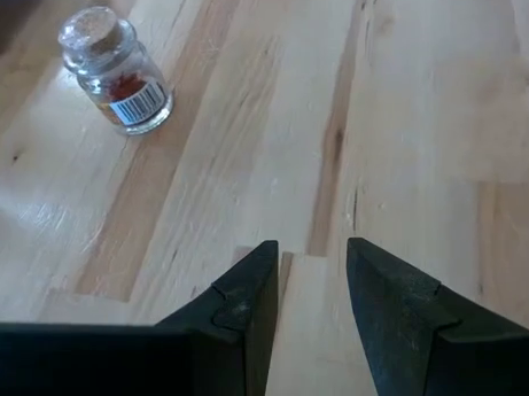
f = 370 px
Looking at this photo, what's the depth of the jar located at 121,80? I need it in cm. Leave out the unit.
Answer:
19.3
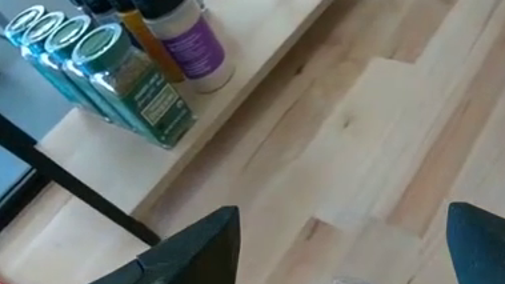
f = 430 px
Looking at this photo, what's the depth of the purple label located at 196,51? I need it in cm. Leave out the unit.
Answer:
38.5
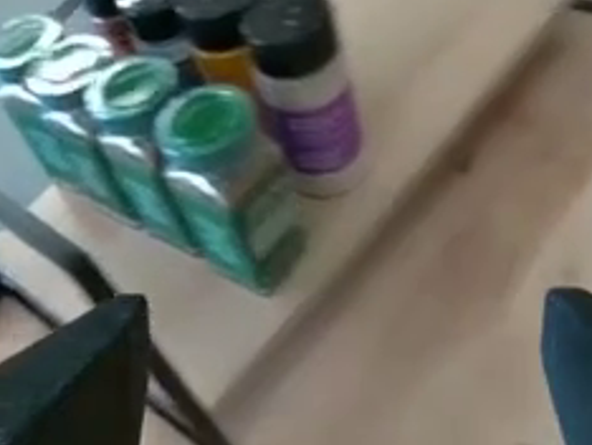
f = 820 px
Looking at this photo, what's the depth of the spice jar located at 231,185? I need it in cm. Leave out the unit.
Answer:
36.7
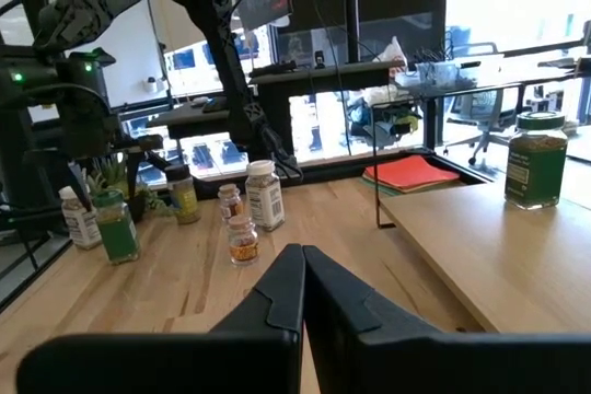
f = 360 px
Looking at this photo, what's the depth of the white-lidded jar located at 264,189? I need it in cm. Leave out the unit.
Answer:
54.7
